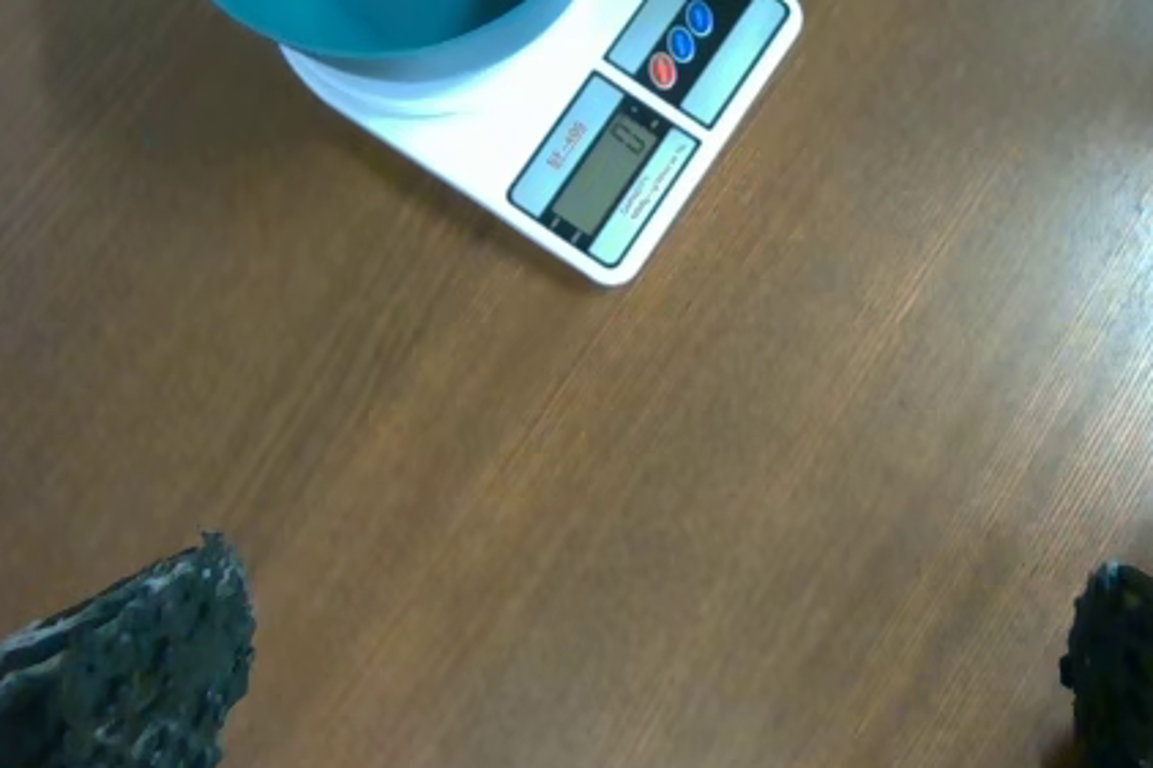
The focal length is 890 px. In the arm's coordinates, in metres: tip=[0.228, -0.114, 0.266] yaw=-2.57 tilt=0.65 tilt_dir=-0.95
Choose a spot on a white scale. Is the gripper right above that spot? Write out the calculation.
White scale: pixel (575, 135)
Going straight down, the gripper lands at: (699, 504)
Gap right in the picture: about -0.053 m
Gap up in the picture: about 0.153 m
Picture right, in the arm's axes = (cos(yaw), sin(yaw)) = (cos(-2.57), sin(-2.57)) = (-0.841, -0.541)
Picture up, in the arm's axes = (-sin(yaw), cos(yaw)) = (0.541, -0.841)
Move = gap right * picture right + gap up * picture up = -0.053 * (-0.841, -0.541) + 0.153 * (0.541, -0.841) = (0.127, -0.100) m
New position = tip + move = (0.228, -0.114) + (0.127, -0.100) = (0.355, -0.214) m
Distance to move = sqrt(0.127^2 + (-0.100)^2) = 0.162 m
Lined up (within 0.02 m)? 0.162 >= 0.02, so no
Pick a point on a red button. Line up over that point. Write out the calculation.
Red button: pixel (665, 72)
Going straight down, the gripper lands at: (699, 504)
Gap right in the picture: about -0.015 m
Gap up in the picture: about 0.182 m
Picture right, in the arm's axes = (cos(yaw), sin(yaw)) = (cos(-2.57), sin(-2.57)) = (-0.841, -0.541)
Picture up, in the arm's axes = (-sin(yaw), cos(yaw)) = (0.541, -0.841)
Move = gap right * picture right + gap up * picture up = -0.015 * (-0.841, -0.541) + 0.182 * (0.541, -0.841) = (0.111, -0.145) m
New position = tip + move = (0.228, -0.114) + (0.111, -0.145) = (0.339, -0.259) m
Distance to move = sqrt(0.111^2 + (-0.145)^2) = 0.183 m
Lined up to begin with (within 0.02 m)? 0.183 >= 0.02, so no
